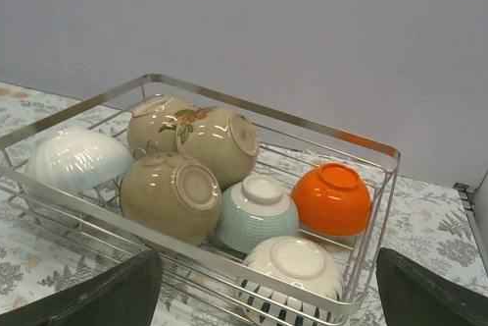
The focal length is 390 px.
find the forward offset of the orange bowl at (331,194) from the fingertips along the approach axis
24.3 centimetres
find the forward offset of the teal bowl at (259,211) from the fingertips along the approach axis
19.7 centimetres
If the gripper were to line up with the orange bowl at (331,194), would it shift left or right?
Right
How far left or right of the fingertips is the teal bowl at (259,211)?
1.4 centimetres to the left
